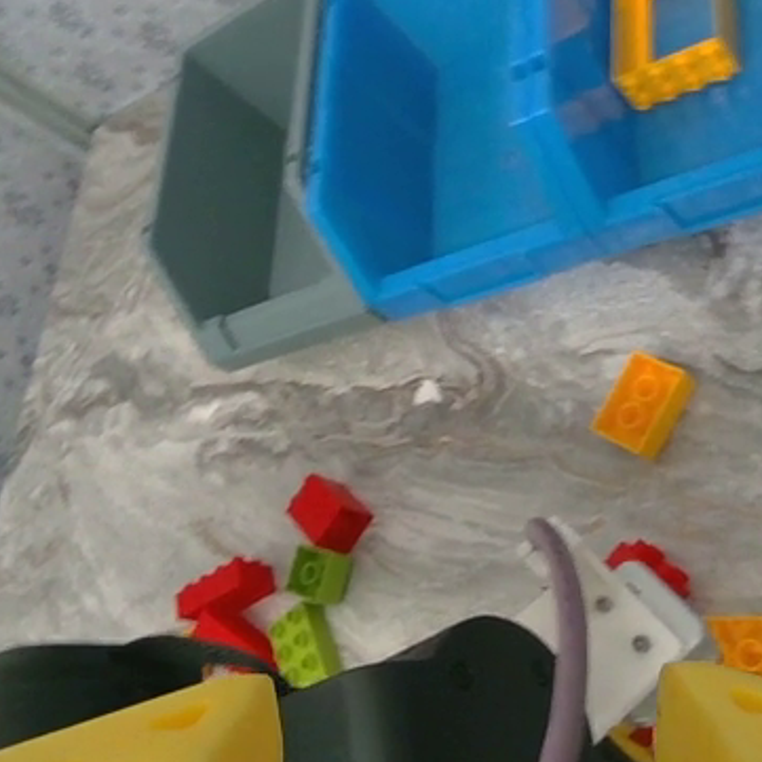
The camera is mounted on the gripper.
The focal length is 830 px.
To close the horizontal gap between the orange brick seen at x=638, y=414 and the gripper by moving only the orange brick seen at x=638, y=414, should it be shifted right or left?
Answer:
left
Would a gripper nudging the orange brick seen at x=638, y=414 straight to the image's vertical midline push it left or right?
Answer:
left
